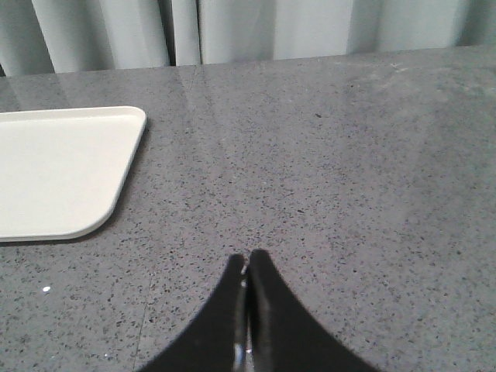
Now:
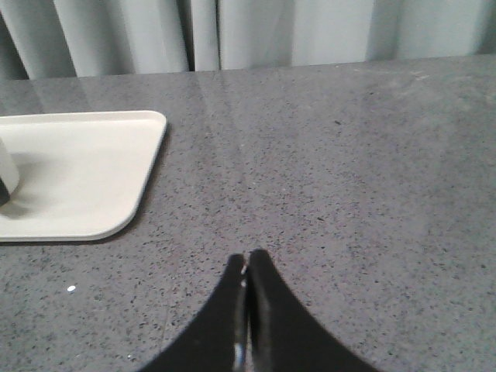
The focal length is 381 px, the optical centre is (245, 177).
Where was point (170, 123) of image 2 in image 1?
[149, 119]
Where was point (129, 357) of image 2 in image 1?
[106, 356]
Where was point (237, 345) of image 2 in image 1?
on the gripper
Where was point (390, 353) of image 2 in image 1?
[367, 340]
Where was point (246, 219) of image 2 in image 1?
[226, 214]
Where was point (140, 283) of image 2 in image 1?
[118, 281]
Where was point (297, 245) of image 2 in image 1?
[277, 237]
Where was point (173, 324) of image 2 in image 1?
[151, 321]
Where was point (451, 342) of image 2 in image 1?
[427, 327]
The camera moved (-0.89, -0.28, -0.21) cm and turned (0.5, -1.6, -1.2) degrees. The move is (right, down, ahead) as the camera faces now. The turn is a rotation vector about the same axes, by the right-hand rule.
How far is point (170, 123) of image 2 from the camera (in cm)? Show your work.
Same point in image 1: (149, 119)
Lens distortion: small
Without the rotation = (149, 119) rotated by (-0.5, 1.6, 1.2) degrees = (162, 121)
Shift in x = 162 - 170 = -8 px, too small to triangulate
Depth ≈ 49.3 cm
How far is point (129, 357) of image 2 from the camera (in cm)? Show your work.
Same point in image 1: (106, 356)
Lens distortion: small
Without the rotation = (106, 356) rotated by (-0.5, 1.6, 1.2) degrees = (114, 355)
Shift in x = 114 - 129 = -15 px
Pixels from centre = 114 - 245 = -131 px
Depth = (focal length · move right - pixels from centre · move ahead) / shift = (381 · (-0.89) - (-131) · (-0.21)) / (-15) = (-339.09 - 27.51) / (-15) = -366.6 / (-15) = 24.4 cm
